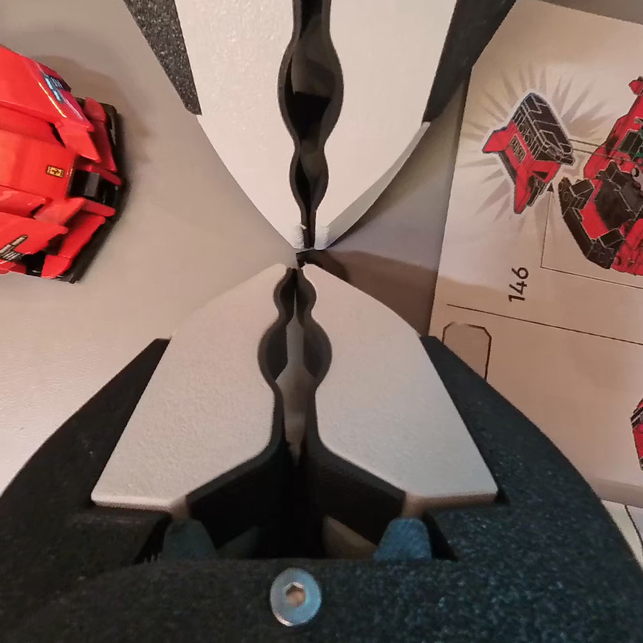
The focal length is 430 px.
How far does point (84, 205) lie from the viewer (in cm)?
13.1

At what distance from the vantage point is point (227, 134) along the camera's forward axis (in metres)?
0.110

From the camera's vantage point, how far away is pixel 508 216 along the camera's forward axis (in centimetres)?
15.8

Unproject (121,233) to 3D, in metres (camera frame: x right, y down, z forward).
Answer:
(-0.071, -0.032, 0.145)

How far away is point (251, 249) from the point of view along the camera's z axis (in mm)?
150

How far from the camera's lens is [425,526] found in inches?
2.53

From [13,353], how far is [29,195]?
0.055m

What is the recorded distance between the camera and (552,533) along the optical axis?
6.3cm

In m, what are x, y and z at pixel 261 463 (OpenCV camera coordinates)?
(-0.010, 0.023, 0.070)

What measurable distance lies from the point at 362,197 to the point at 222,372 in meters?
0.069

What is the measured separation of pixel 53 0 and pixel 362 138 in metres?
0.134

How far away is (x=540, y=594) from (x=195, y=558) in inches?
1.72

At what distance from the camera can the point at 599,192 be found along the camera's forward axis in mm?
162

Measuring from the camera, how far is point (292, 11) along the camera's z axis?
3.48 inches

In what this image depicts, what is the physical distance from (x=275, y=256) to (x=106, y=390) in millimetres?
82

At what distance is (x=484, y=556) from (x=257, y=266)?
112 mm

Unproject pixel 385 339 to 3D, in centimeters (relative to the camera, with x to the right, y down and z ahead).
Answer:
(1.4, 0.4, 9.7)

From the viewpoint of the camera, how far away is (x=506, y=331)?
156mm
